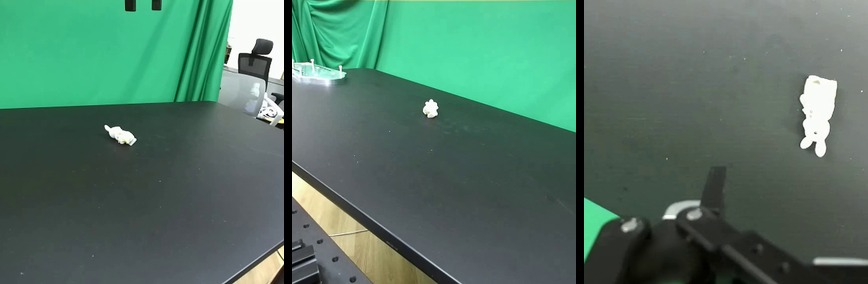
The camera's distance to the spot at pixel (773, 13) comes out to 43.6 centimetres.
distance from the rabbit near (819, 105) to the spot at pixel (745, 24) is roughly 13.6 centimetres
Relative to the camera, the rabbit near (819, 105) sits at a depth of 45.0 centimetres.
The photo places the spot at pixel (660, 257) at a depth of 11.3 centimetres.
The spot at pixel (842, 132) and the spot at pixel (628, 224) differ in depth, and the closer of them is the spot at pixel (628, 224).
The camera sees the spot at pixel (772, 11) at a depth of 43.6 centimetres.
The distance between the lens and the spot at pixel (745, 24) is 44.8 centimetres.
